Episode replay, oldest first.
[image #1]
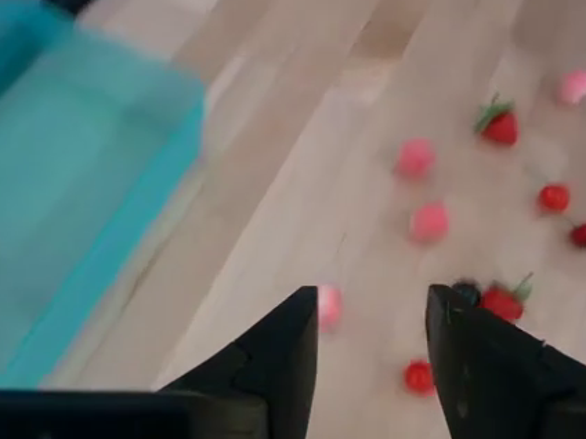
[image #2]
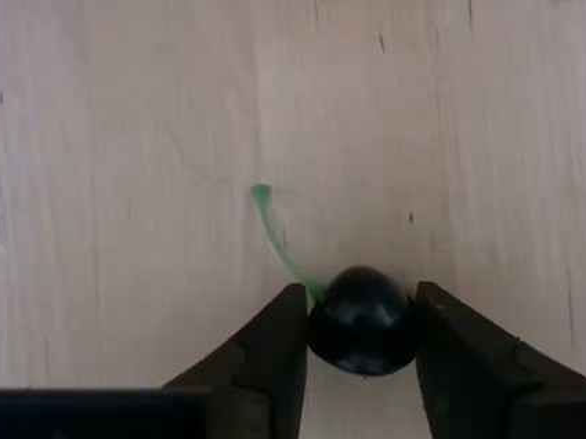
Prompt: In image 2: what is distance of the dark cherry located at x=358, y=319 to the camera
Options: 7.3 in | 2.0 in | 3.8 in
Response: 3.8 in

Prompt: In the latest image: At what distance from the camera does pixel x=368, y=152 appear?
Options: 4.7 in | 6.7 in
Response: 4.7 in

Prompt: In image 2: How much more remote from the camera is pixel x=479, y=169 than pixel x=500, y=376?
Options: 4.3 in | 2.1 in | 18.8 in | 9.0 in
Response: 2.1 in

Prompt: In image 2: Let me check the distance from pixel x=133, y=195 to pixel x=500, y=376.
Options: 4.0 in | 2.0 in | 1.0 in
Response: 4.0 in

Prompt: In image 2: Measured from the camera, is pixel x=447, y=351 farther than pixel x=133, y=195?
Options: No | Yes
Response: No

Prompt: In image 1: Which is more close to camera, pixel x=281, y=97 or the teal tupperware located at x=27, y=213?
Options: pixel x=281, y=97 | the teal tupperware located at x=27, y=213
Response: the teal tupperware located at x=27, y=213

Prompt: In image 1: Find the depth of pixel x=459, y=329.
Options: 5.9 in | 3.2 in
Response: 3.2 in

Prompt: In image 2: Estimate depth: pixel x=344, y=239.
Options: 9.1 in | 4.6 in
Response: 4.6 in

